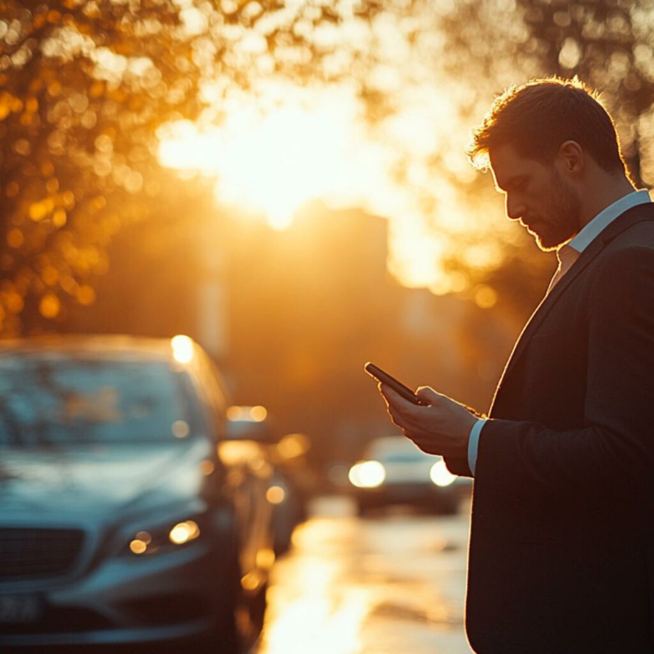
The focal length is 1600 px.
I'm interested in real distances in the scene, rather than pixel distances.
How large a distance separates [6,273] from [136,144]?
210 cm

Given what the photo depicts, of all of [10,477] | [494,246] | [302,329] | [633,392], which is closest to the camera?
[633,392]

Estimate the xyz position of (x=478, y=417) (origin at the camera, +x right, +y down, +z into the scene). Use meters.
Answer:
(0.30, 0.18, 3.12)

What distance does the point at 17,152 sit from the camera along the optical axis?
44.3ft

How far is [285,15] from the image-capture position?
10375mm

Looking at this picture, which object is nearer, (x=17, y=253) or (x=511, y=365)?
(x=511, y=365)

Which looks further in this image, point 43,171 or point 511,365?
point 43,171

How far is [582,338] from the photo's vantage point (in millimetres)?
2945

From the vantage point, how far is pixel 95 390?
369 inches

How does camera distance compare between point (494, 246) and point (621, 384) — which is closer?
point (621, 384)

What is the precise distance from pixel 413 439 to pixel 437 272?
891 inches

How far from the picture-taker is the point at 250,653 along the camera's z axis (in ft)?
29.4

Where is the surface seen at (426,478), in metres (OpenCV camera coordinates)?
(1.89, 2.88, 30.45)

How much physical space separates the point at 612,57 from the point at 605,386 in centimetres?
1923

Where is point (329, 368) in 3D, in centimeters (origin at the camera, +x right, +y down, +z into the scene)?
(11, 202, 7850)

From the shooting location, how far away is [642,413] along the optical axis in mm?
2773

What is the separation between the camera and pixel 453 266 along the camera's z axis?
25.4 m

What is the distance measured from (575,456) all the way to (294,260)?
76.2 metres

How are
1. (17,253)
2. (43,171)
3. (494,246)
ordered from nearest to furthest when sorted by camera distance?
(43,171)
(17,253)
(494,246)

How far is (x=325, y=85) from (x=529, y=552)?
10.1m

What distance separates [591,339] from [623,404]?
0.15 metres

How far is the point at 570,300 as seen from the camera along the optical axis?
118 inches

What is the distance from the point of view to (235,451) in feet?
32.2
